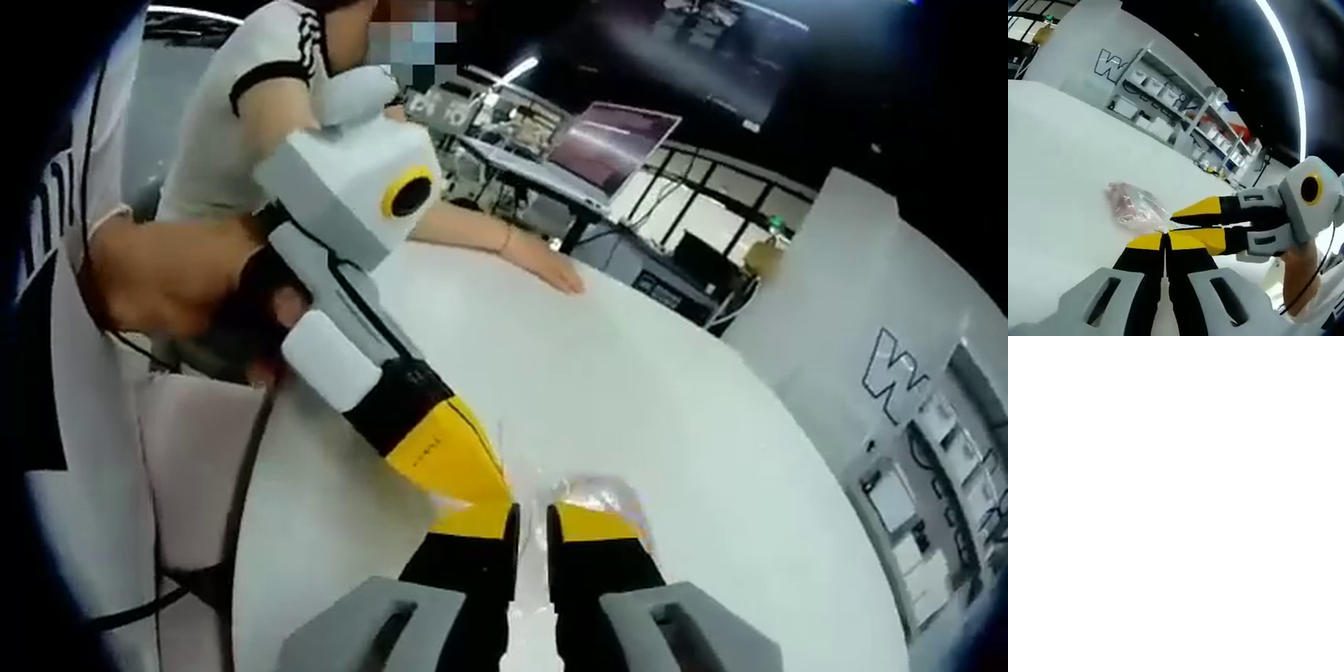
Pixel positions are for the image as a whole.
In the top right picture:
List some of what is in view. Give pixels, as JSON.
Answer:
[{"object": "white table", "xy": [1022, 161]}, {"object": "white lettered panel", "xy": [1078, 49]}, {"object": "clear resealable bag", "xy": [1133, 208]}]

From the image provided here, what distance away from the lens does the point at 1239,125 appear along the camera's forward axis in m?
4.953

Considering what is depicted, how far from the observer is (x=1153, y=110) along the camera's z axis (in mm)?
3909

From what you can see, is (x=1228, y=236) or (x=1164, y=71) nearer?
(x=1228, y=236)

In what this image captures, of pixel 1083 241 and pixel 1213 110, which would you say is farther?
pixel 1213 110

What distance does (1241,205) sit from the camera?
12.3 centimetres

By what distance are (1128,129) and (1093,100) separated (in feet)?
9.637

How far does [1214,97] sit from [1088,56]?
3.536m

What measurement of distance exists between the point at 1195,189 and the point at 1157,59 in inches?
121.44

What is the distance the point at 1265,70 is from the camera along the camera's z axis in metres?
2.415

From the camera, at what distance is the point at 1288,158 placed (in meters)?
4.859

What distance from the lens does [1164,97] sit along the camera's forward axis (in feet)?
10.364

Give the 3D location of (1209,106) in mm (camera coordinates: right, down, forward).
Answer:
(983, -1744, 3854)

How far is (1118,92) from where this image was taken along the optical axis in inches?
125.09

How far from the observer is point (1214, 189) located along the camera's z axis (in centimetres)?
75.5

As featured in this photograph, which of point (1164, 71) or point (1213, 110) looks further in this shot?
point (1213, 110)

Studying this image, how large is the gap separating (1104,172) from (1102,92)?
11.823 ft

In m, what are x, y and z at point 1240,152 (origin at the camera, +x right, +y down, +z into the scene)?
(2.486, -0.595, 5.259)
